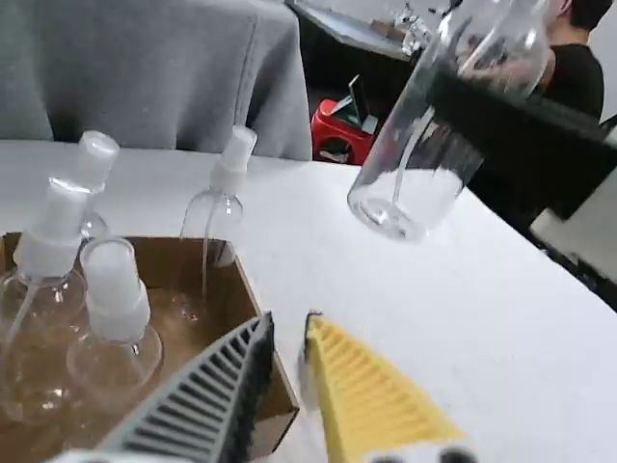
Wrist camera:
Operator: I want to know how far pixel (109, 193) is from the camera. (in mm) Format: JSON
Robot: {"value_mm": 435}
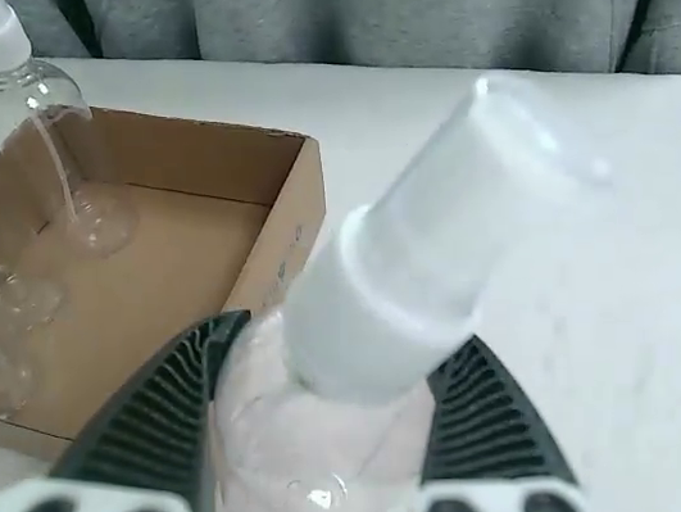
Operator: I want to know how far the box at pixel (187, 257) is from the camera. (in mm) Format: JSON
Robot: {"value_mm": 311}
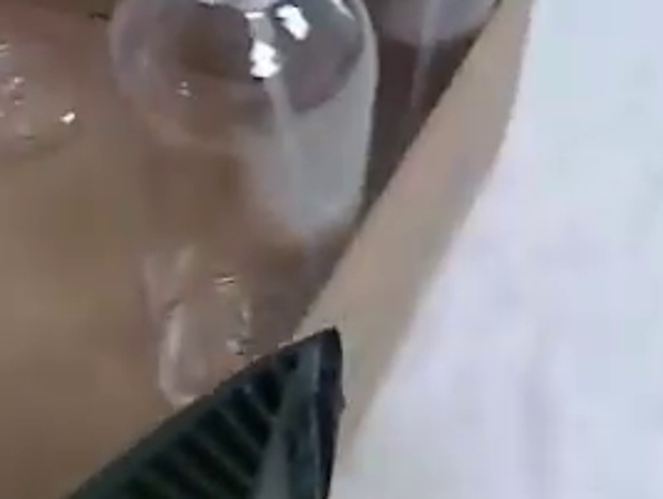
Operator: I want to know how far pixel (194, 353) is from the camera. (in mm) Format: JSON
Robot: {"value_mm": 262}
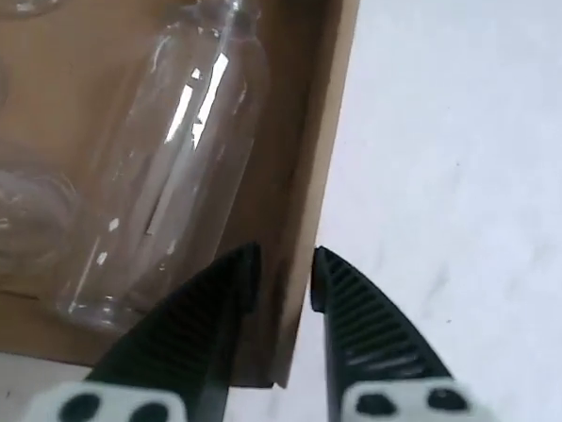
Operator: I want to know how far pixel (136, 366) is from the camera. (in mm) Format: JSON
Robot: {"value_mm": 88}
